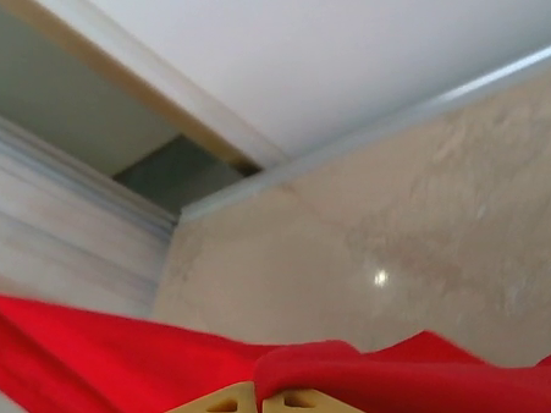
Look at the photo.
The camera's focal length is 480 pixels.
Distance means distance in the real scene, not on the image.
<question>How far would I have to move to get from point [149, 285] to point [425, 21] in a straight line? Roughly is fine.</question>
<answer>695mm</answer>
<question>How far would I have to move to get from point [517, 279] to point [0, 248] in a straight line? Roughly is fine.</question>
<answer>774mm</answer>
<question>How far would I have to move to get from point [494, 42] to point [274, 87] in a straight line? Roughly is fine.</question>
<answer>313mm</answer>
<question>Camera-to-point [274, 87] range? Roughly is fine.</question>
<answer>765mm</answer>
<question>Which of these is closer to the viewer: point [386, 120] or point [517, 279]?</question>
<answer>point [517, 279]</answer>
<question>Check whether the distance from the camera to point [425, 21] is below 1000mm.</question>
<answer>yes</answer>
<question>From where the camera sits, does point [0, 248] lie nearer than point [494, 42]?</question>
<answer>no</answer>
